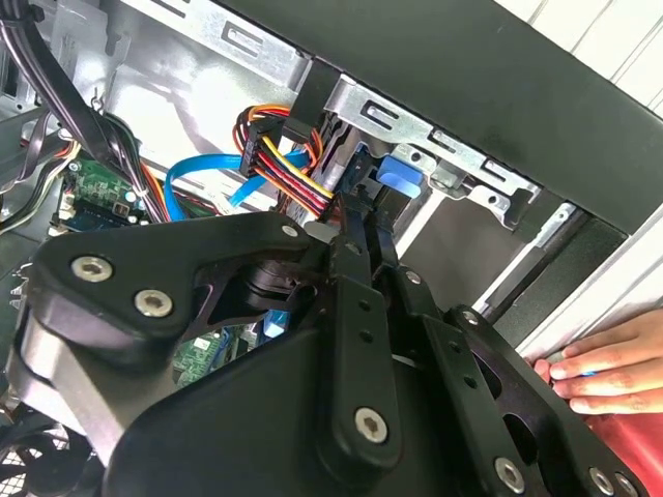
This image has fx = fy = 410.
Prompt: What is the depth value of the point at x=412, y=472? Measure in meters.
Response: 0.070 m.

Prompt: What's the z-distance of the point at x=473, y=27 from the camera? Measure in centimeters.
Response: 11.5 cm.

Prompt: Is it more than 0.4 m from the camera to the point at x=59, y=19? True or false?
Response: False.

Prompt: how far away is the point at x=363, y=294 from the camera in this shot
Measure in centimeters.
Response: 9.9 cm.

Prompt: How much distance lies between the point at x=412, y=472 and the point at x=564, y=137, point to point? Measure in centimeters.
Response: 11.5 cm.

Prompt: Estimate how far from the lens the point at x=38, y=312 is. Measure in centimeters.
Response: 6.8 cm.

